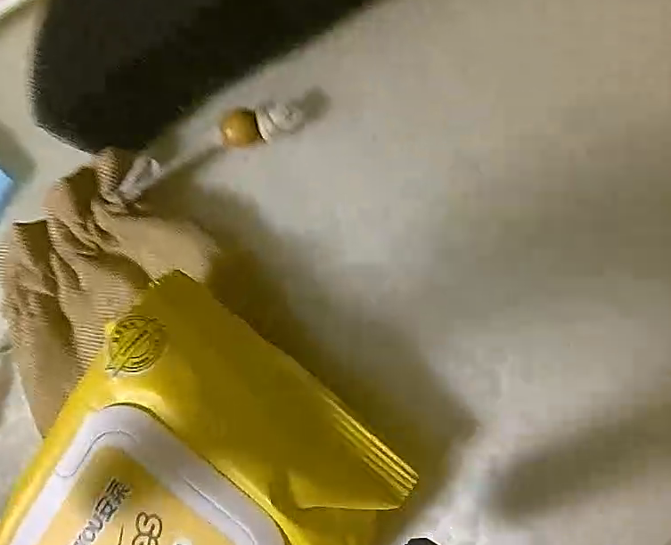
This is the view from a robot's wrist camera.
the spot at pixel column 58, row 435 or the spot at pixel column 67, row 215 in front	spot at pixel column 58, row 435
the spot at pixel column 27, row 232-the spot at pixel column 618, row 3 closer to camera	spot at pixel column 618, row 3
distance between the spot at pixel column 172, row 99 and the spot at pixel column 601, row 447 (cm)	16
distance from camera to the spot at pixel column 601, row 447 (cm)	16
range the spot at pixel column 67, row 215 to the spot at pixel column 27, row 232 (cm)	2
